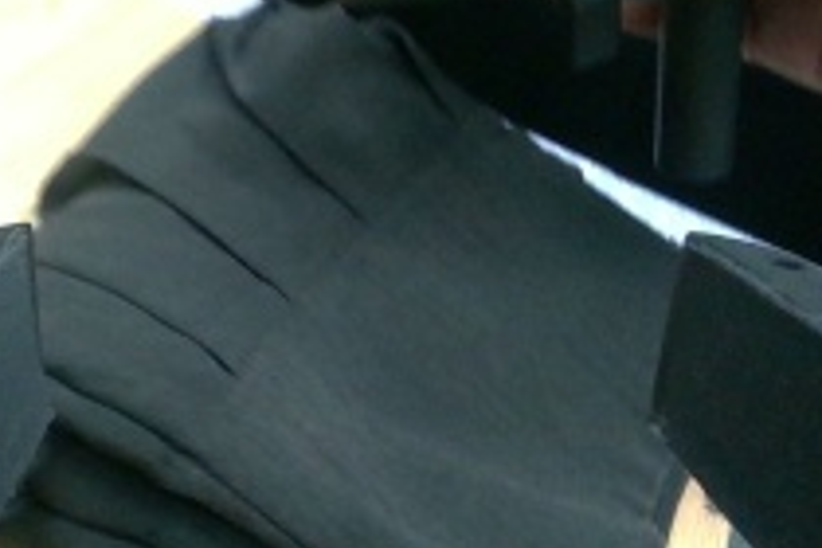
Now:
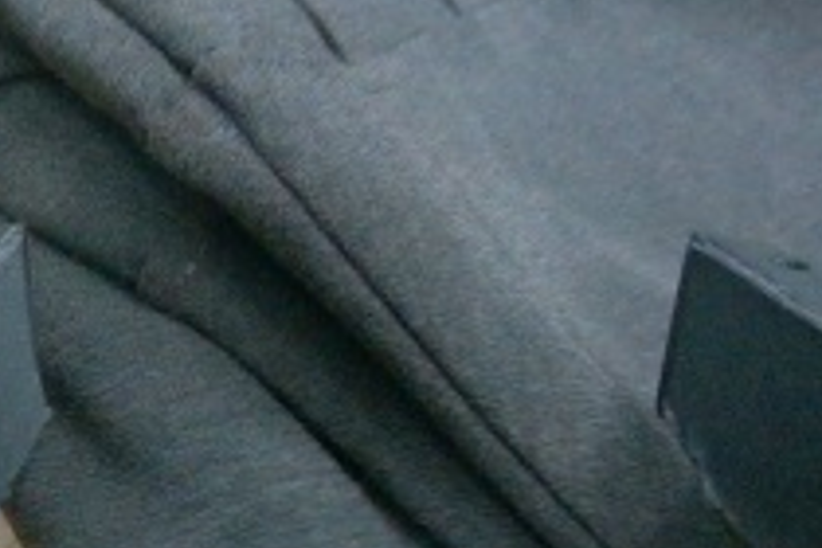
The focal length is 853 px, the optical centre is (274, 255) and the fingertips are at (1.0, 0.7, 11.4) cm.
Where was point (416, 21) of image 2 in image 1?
[266, 317]
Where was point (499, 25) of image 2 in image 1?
[316, 298]
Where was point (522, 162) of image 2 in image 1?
[346, 393]
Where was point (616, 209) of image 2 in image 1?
[408, 407]
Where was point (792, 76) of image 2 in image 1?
[499, 289]
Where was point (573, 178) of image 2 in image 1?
[378, 393]
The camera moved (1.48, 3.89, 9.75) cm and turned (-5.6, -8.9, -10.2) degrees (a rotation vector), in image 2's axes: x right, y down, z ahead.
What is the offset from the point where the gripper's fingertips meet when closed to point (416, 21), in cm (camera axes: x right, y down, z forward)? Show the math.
Match in image 1: (266, 317)
Lens distortion: small
With the camera's turn undone = (266, 317) rotated by (5.6, 8.9, 10.2) degrees = (395, 243)
Shift in y = 243 − 21 = 222 px
Pixels from centre = 243 − 255 = -12 px
Depth = (focal length × move down − pixels from centre × move ahead) ÷ shift = (853 × 3.89 − (-12) × 9.75) ÷ 222 = (3318.17 − (-117)) ÷ 222 = 3435.17 ÷ 222 = 15.5 cm
Right of the camera = (x − centre x) × depth ÷ focal length = (416 − 274) × 15.5 ÷ 853 = 2.6 cm
Down from the camera = (y − centre y) × depth ÷ focal length = (21 − 255) × 15.5 ÷ 853 = -4.3 cm
From the fingertips = (right, down, depth) − fingertips = (2.6, -4.3, 15.5) − (1.0, 0.7, 11.4) = (1.6, -5.0, 4.1) cm
Between the fingers? no
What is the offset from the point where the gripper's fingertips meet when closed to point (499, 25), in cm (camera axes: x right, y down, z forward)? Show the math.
Match in image 1: (316, 298)
Lens distortion: small
With the camera's turn undone = (316, 298) rotated by (5.6, 8.9, 10.2) degrees = (449, 234)
Shift in y = 234 − 25 = 209 px
Pixels from centre = 234 − 255 = -21 px
Depth = (focal length × move down − pixels from centre × move ahead) ÷ shift = (853 × 3.89 − (-21) × 9.75) ÷ 209 = (3318.17 − (-204.75)) ÷ 209 = 3522.92 ÷ 209 = 16.9 cm
Right of the camera = (x − centre x) × depth ÷ focal length = (499 − 274) × 16.9 ÷ 853 = 4.5 cm
Down from the camera = (y − centre y) × depth ÷ focal length = (25 − 255) × 16.9 ÷ 853 = -4.6 cm
From the fingertips = (right, down, depth) − fingertips = (4.5, -4.6, 16.9) − (1.0, 0.7, 11.4) = (3.5, -5.3, 5.5) cm
Between the fingers? no
